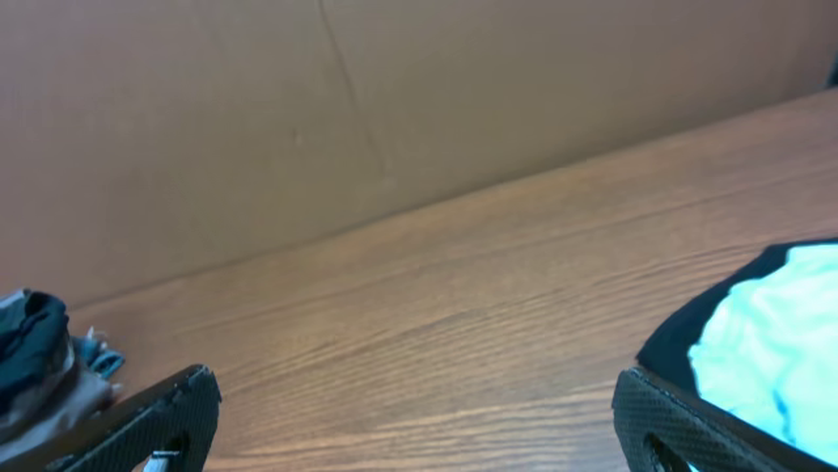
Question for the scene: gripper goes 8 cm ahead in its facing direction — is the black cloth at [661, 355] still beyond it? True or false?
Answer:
true
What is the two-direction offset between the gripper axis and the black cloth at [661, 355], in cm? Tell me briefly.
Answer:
It's 19.2 cm to the right and 15.3 cm down.
